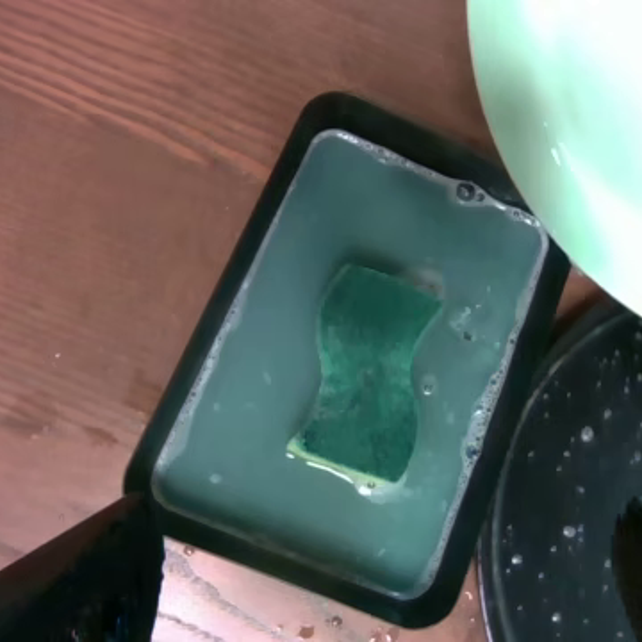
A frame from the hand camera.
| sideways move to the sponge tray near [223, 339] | 10.0 cm left |
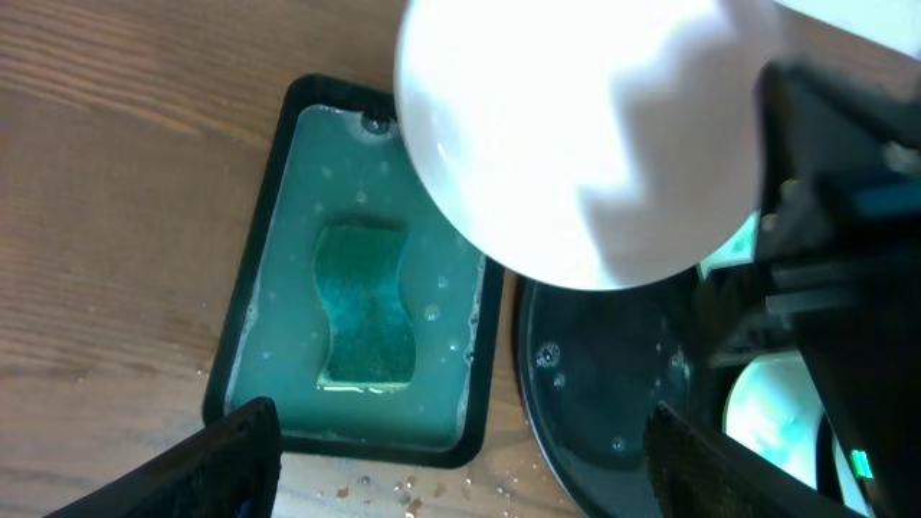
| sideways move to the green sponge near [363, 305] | 7.4 cm left |
